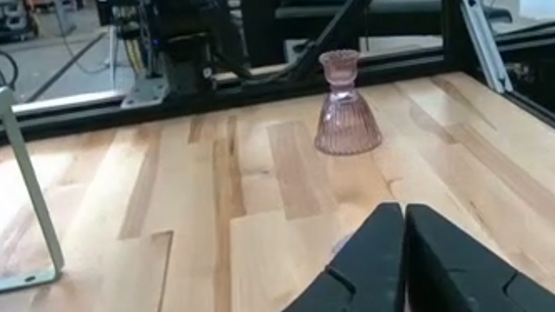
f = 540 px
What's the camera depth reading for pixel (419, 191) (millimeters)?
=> About 434 millimeters.
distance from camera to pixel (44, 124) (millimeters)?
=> About 703 millimeters.
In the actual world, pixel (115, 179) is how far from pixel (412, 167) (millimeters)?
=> About 287 millimeters.
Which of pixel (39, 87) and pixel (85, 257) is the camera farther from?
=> Pixel (39, 87).
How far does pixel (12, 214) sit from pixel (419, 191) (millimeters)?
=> About 360 millimeters.
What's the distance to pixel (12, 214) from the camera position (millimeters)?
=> About 518 millimeters.
